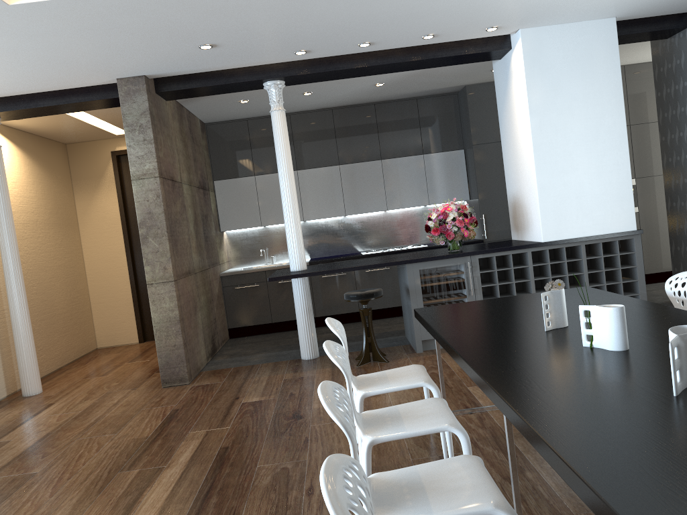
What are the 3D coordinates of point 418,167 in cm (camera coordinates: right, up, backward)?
(107, 128, -842)

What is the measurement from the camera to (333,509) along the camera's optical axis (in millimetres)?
1170

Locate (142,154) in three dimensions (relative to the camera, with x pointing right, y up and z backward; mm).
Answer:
(-1915, 982, -5671)

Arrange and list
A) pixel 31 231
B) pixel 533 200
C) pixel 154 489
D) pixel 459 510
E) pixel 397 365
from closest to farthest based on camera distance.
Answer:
pixel 459 510 < pixel 154 489 < pixel 397 365 < pixel 533 200 < pixel 31 231

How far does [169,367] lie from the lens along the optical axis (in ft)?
19.0

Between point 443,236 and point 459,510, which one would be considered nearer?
point 459,510

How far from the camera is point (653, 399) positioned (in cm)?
178

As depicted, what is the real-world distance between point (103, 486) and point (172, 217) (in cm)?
302

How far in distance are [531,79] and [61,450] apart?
5.15 metres

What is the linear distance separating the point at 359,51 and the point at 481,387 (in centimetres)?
432

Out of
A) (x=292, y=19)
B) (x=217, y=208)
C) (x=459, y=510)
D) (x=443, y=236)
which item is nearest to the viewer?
(x=459, y=510)

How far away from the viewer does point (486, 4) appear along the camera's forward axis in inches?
192

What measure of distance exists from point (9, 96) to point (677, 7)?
655 centimetres

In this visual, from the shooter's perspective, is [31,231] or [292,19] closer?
[292,19]

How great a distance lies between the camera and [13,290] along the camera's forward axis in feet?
20.1

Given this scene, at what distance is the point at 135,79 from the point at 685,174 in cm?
575

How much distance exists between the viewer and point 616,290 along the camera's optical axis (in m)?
6.04

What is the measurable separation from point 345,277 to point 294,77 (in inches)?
117

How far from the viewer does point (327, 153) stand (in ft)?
27.5

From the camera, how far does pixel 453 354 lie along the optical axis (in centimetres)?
276

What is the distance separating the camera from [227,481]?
3.39 metres

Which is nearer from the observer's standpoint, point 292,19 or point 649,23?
point 292,19

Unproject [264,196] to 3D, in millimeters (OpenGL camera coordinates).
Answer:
(-1112, 866, -8391)
